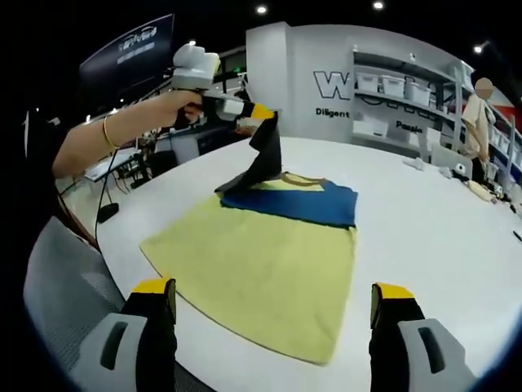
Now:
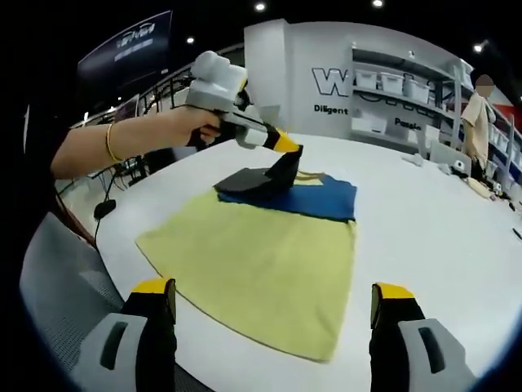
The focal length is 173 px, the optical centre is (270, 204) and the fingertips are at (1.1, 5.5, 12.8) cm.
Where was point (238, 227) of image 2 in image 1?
[240, 233]
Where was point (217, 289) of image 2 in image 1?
[219, 293]
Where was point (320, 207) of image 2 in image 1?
[321, 213]
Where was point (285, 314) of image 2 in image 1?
[285, 318]
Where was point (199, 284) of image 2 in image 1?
[201, 288]
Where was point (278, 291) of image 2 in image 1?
[278, 295]
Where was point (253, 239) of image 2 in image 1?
[254, 245]
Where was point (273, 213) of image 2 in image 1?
[275, 219]
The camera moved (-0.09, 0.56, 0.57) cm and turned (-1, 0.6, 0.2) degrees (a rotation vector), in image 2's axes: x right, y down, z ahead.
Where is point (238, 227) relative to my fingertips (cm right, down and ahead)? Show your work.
In image 1: (240, 233)
Lens distortion: small
With the camera's turn undone = (240, 233) rotated by (1, -0.6, -0.2) degrees = (238, 230)
Shift in y = 230 − 227 = 3 px, too small to triangulate
Estimated depth ≈ 29.9 cm
Right of the camera = (x − centre x) × depth / focal length = (238 − 270) × 29.9 / 173 = -5.5 cm
Down from the camera = (y − centre y) × depth / focal length = (227 − 204) × 29.9 / 173 = 4.0 cm
From the fingertips = (right, down, depth) − fingertips = (-5.5, 4.0, 29.9) − (1.1, 5.5, 12.8) = (-6.6, -1.5, 17.1) cm
Between the fingers? no
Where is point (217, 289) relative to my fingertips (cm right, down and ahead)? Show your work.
In image 1: (219, 293)
Lens distortion: too large to triangulate
Estimated depth ≈ 19.5 cm
Right of the camera ≈ -6.8 cm
Down from the camera ≈ 10.9 cm
From the fingertips = (right, down, depth) − fingertips = (-6.8, 10.9, 19.5) − (1.1, 5.5, 12.8) = (-7.9, 5.4, 6.7) cm
Between the fingers? no
